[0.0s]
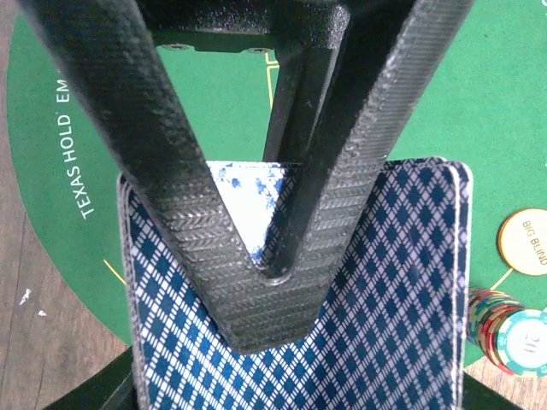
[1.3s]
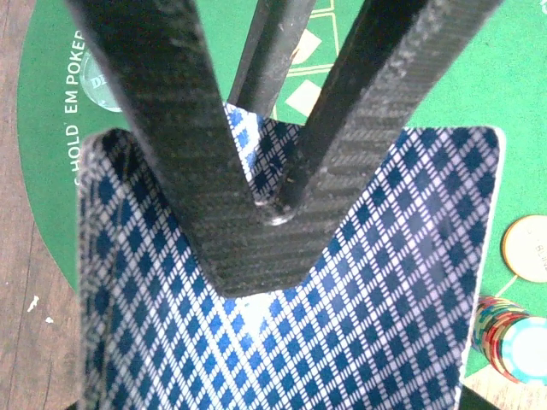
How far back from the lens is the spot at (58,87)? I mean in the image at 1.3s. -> about 11 inches
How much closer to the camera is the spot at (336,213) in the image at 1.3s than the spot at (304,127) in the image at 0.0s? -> 1 inch
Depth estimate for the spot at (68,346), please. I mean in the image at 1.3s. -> about 11 inches
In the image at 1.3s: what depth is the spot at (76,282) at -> about 11 inches
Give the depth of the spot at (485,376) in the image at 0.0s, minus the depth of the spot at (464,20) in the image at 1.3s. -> 8 inches
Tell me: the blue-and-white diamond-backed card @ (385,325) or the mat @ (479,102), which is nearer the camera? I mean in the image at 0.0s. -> the blue-and-white diamond-backed card
